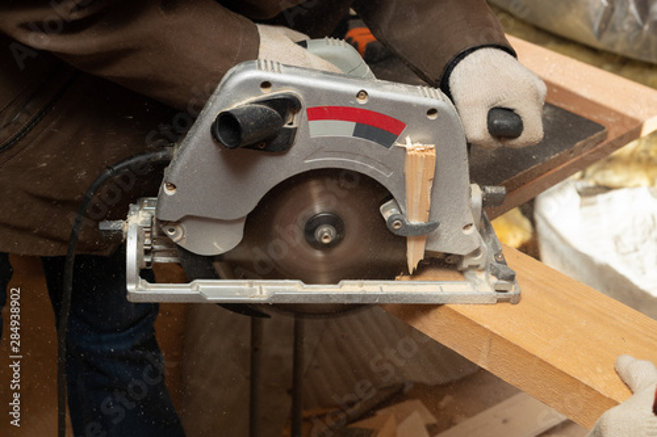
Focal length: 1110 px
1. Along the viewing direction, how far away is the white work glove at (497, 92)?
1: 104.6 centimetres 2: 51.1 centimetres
1
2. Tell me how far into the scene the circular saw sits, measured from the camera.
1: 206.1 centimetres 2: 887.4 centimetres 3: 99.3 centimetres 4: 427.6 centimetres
3
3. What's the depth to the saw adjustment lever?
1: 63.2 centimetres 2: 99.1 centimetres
2
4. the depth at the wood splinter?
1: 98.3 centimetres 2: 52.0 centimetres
1
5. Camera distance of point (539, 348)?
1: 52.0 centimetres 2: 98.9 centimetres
2
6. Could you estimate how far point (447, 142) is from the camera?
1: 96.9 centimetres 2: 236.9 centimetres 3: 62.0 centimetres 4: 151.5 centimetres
1
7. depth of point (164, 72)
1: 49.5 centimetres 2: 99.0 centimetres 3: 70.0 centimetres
2
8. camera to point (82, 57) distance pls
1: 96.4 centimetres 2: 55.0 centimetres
1
